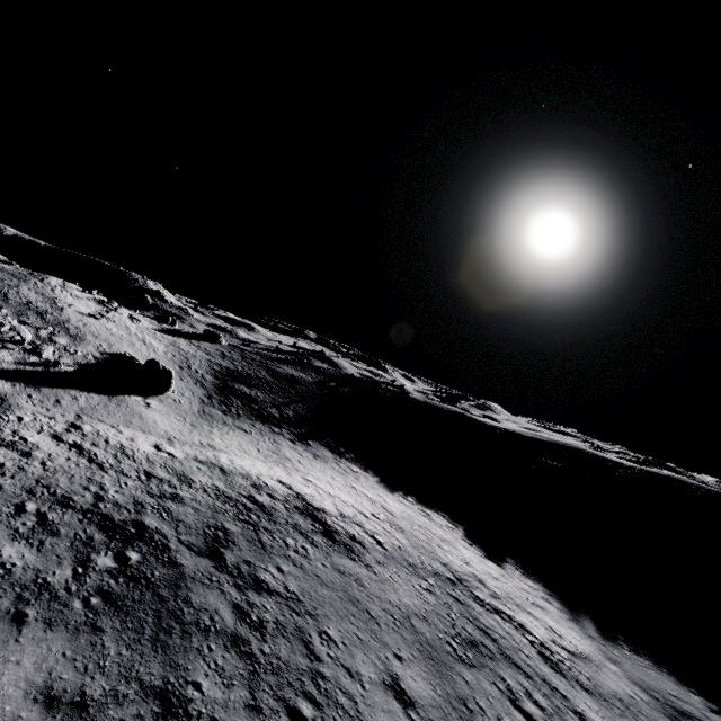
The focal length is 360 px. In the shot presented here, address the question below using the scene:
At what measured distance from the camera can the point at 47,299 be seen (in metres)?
35.1

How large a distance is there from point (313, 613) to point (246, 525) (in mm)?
5601

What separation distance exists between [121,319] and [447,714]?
153ft

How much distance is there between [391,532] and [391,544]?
1.73 metres

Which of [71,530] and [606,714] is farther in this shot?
[606,714]

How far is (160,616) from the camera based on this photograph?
36.7 feet

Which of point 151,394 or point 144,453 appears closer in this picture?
point 144,453

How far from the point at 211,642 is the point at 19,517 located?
857cm

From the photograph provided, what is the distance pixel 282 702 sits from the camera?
9.99m

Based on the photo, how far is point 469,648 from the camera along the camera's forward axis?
1470 centimetres

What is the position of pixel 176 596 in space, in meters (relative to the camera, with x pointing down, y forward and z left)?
(7.91, 12.08, 6.17)

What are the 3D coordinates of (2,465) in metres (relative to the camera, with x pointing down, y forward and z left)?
(4.53, 15.51, 15.39)

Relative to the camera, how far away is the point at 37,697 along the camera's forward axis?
8.23m

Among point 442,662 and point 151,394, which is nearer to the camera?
point 442,662

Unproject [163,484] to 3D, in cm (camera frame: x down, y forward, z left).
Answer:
(640, 1855, 1011)

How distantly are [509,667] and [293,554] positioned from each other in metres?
9.92

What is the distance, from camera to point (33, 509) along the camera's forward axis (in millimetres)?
13625

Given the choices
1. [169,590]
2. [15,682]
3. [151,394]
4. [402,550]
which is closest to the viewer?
[15,682]

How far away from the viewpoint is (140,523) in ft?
49.1

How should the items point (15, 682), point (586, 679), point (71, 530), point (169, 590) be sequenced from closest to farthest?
point (15, 682) < point (169, 590) < point (71, 530) < point (586, 679)

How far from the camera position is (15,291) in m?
32.6

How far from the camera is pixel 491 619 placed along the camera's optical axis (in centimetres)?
1731

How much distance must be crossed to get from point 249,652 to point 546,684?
12.1 metres
